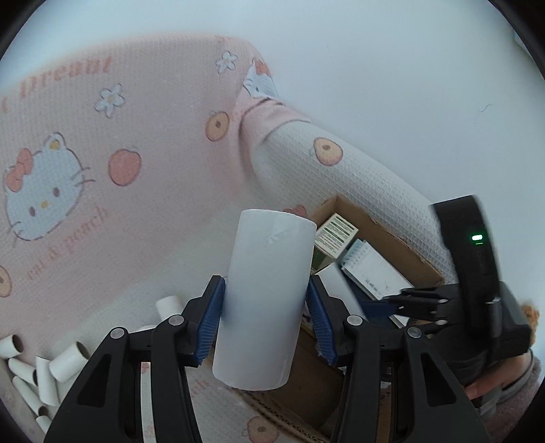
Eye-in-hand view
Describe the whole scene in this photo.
A black gripper holds a smooth white rounded object above an open brown box with several items inside. The box rests on pale pink fabric with a cartoon cat face and round orange-pink shapes on it, and more small white cylinders lie on the left. A hand is partly visible at the right edge, and a plain pale wall fills the upper right.
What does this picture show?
A black gripper holds a white rounded object over an open brown box on a pink patterned cloth.
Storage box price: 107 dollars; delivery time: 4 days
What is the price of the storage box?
107 dollars
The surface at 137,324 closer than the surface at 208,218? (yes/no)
yes
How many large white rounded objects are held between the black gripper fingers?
One
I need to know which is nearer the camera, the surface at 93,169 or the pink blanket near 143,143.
the surface at 93,169
